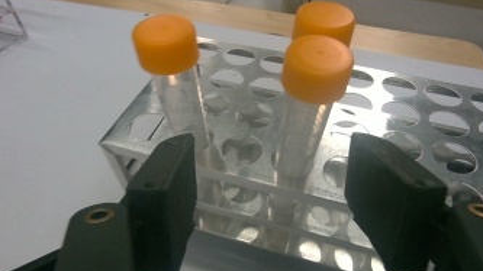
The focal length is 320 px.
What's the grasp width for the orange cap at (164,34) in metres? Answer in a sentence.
The orange cap at (164,34) is approximately 0.019 m in width.

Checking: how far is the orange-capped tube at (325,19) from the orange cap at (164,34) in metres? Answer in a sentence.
The distance from the orange-capped tube at (325,19) to the orange cap at (164,34) is 0.054 m.

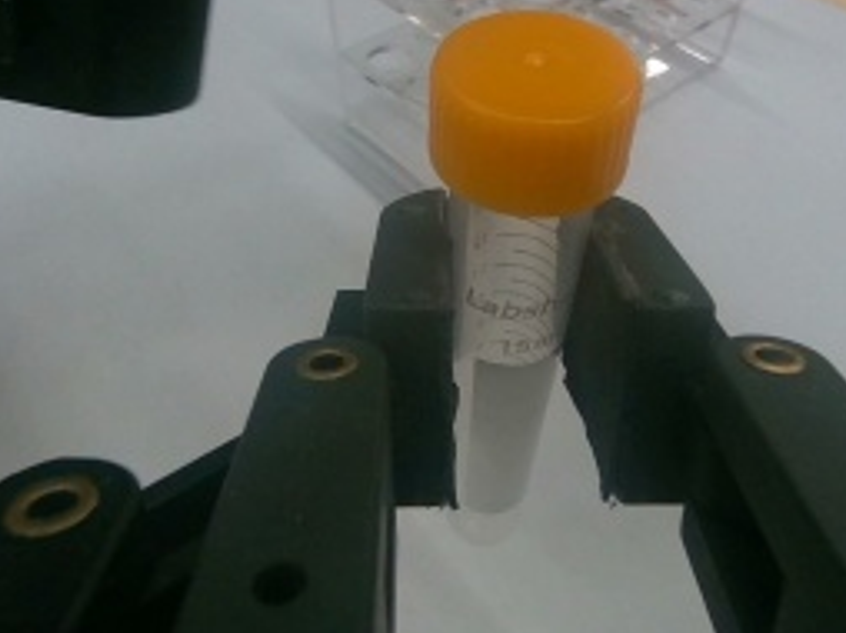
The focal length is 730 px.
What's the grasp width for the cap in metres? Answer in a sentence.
The cap is approximately 0.019 m in width.

